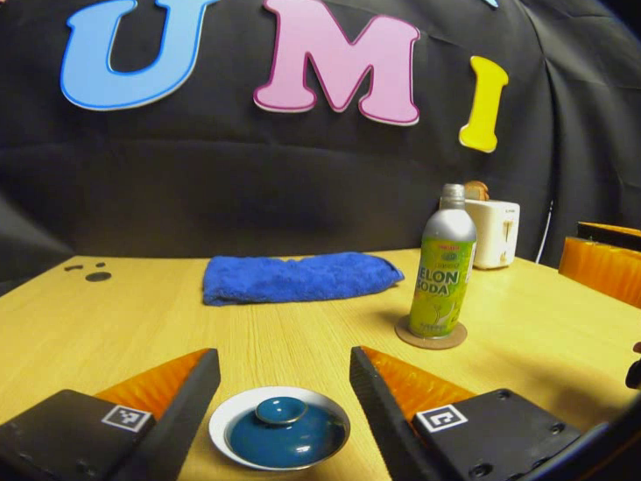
From where the picture was taken, the white-rimmed teacup at (229, 422) is about 11.6 cm away.
By my estimate, the light wooden desk at (95, 333) is 24.3 cm from the camera.
The dark-blue ceramic lid at (283, 433) sits 10.5 cm from the camera.
The spot at pixel (193, 237) appears at a camera distance of 53.3 cm.
The camera sees the spot at pixel (312, 325) at a depth of 34.3 cm.
